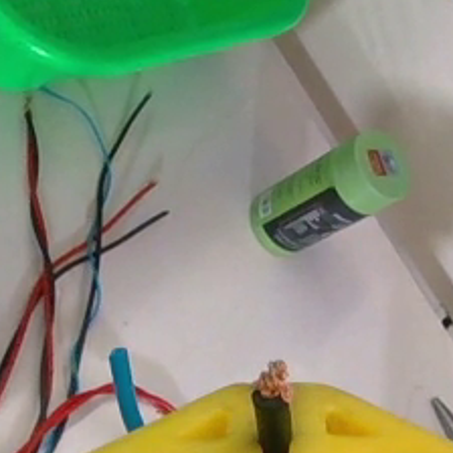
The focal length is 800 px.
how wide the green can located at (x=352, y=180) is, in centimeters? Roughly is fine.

Just about 5 cm.

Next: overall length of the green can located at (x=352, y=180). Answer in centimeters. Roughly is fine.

I'd say 12 cm.

